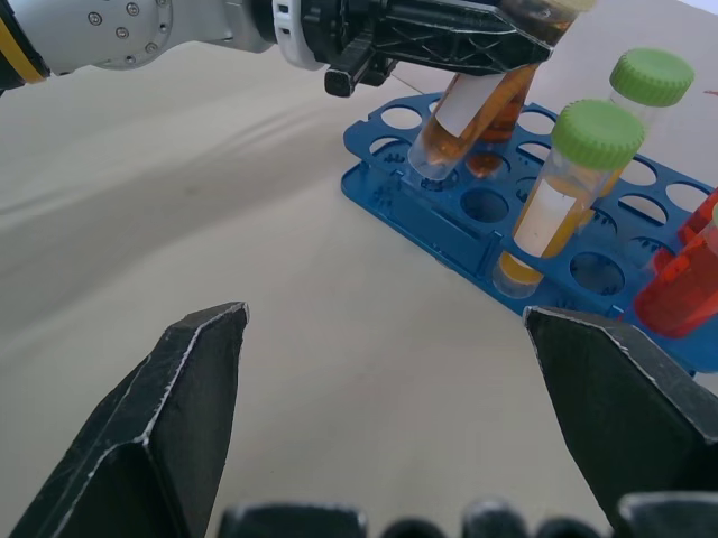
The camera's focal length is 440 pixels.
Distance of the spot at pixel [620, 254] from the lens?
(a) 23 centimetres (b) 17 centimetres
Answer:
(a) 23 centimetres
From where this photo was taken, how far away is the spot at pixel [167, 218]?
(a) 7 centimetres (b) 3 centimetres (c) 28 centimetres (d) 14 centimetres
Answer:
(c) 28 centimetres
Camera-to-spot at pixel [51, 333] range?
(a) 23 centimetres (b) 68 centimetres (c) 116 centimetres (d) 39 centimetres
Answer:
(a) 23 centimetres
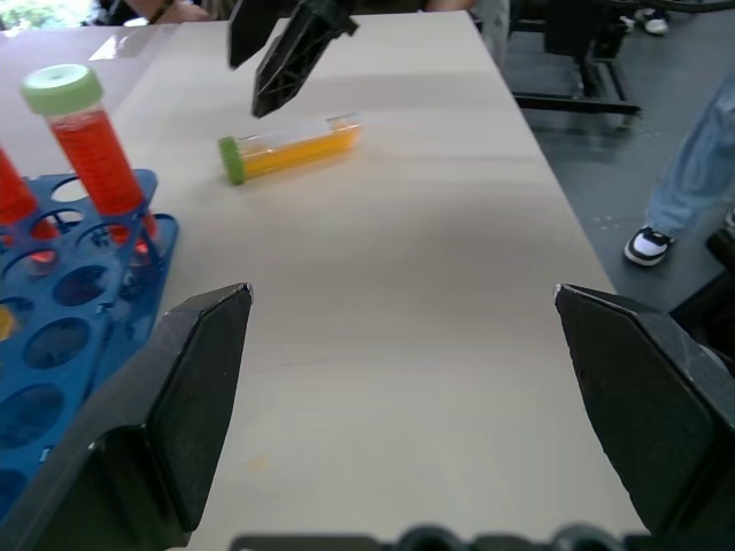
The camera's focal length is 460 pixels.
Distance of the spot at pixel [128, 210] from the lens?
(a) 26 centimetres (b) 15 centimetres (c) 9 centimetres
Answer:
(a) 26 centimetres
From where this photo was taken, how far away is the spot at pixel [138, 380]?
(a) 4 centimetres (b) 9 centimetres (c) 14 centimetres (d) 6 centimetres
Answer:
(d) 6 centimetres
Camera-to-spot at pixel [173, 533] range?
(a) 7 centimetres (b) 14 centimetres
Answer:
(a) 7 centimetres
